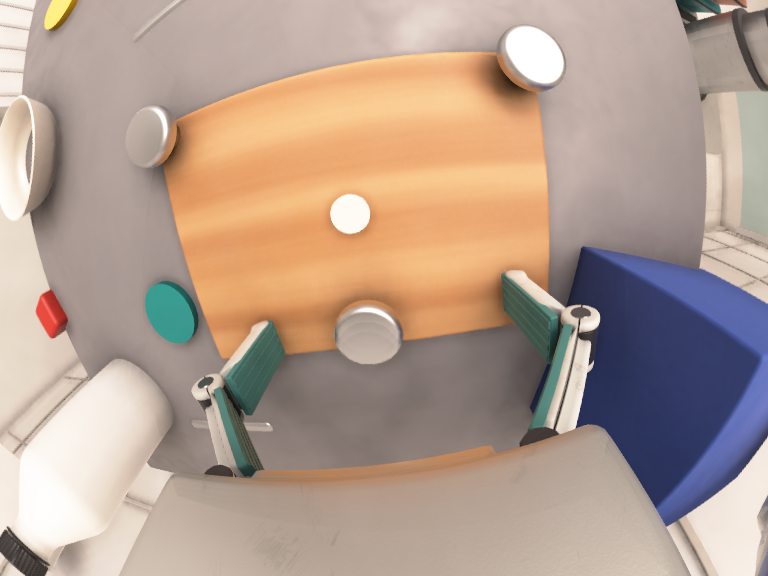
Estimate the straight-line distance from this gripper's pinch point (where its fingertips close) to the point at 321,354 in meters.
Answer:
0.053

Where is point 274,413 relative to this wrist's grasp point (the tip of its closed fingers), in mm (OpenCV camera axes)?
(-86, 79, 40)

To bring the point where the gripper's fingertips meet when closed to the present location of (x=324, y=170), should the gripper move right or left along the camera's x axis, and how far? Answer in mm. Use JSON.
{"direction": "left", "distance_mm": 32}

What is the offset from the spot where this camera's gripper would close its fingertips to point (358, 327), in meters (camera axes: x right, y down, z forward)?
(-0.015, 0.002, -0.021)

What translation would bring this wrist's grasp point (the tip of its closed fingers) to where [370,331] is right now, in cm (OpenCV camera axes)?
(-0.9, 0.4, -2.0)

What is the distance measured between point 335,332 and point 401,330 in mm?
33

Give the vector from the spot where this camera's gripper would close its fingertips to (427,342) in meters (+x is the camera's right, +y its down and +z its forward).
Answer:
(0.025, 0.016, 0.015)

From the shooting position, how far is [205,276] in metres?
0.167

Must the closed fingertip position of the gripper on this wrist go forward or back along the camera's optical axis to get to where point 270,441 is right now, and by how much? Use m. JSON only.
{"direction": "forward", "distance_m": 0.053}

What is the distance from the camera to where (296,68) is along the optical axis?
129mm

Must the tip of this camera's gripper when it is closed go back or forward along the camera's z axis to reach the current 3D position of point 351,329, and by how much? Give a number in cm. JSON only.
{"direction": "back", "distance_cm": 2.1}

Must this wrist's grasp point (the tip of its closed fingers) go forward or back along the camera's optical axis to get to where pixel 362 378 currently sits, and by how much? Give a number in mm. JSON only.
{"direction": "forward", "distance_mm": 26}

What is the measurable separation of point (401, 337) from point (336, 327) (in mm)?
33

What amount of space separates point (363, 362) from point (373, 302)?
33 mm

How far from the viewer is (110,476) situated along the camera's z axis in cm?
12.5

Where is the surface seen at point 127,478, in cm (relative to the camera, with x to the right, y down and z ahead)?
(-19.5, 14.5, 14.2)

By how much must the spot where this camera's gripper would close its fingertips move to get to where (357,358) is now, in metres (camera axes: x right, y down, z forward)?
(-0.016, 0.019, -0.014)

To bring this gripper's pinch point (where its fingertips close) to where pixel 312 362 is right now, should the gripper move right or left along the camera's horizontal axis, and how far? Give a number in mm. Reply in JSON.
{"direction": "left", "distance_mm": 49}

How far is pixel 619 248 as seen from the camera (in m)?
0.162

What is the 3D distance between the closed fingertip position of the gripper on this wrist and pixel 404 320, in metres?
0.011
